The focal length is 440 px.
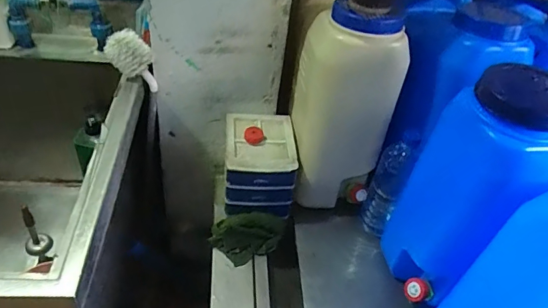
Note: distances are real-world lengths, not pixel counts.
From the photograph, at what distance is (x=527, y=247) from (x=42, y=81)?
3.699 feet

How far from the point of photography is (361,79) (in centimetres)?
72.2

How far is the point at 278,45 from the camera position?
827mm

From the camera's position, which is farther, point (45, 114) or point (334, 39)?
point (45, 114)

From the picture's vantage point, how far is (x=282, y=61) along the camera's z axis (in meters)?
0.862

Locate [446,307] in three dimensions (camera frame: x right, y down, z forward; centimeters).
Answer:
(26.5, 23.7, 69.3)

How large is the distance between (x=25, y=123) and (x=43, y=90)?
125 mm

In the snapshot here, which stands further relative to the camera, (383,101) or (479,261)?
(383,101)

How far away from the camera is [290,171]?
2.750ft

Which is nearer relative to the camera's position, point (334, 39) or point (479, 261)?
point (479, 261)

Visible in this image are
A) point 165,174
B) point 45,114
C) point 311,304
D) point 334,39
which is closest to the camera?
point 334,39

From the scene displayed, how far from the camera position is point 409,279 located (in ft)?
2.559

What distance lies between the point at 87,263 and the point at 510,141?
0.551m

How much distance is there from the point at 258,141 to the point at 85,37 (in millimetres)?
482

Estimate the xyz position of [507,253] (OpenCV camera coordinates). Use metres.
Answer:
(0.293, 0.124, 0.568)

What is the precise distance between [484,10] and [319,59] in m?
0.343

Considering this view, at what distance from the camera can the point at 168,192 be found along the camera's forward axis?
3.579ft

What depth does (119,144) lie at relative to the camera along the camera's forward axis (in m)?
0.719

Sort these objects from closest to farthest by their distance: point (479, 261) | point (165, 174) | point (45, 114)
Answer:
point (479, 261) < point (165, 174) < point (45, 114)

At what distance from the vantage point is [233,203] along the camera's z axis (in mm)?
878

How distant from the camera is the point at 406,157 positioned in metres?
0.795

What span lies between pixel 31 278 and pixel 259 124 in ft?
1.653

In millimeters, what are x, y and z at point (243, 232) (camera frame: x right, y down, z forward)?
(-59, 152, 859)
